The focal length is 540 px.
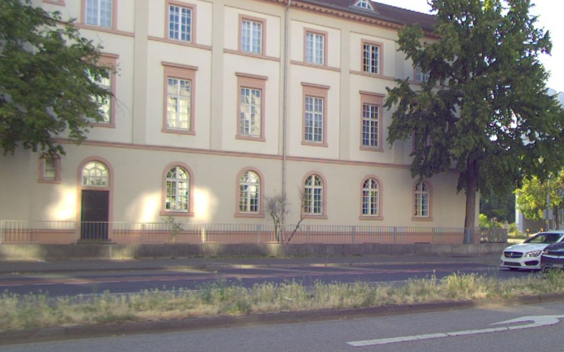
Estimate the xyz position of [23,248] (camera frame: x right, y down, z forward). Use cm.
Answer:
(-903, 252, 2056)

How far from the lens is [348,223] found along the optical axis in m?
29.9

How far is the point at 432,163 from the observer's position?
28194mm

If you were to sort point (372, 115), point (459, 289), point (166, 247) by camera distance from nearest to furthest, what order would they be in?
1. point (459, 289)
2. point (166, 247)
3. point (372, 115)

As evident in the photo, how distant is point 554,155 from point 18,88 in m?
25.0

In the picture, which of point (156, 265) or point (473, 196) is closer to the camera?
point (156, 265)

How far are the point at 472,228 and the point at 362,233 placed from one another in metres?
8.07

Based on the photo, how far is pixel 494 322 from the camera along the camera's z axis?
7487mm

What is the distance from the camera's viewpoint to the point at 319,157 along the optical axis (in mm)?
29506

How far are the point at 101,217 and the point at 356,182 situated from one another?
13.1 m

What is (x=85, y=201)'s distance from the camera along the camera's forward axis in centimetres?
2550

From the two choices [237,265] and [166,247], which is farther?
[166,247]

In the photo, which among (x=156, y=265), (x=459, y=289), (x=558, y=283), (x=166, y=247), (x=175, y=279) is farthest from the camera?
(x=166, y=247)

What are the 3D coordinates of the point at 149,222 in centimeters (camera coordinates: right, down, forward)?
(-605, 210, 2617)

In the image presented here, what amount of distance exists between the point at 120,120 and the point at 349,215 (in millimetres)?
12414

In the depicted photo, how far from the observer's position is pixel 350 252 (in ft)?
81.6

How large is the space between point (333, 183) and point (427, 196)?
6427 millimetres

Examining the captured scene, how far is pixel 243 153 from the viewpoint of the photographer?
28022 mm

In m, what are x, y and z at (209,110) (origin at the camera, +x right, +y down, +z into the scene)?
(-3.45, -3.05, 27.62)

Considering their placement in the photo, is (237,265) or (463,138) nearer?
(237,265)

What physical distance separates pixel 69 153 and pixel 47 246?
5612 mm

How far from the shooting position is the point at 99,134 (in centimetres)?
2578

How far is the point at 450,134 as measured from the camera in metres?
24.6
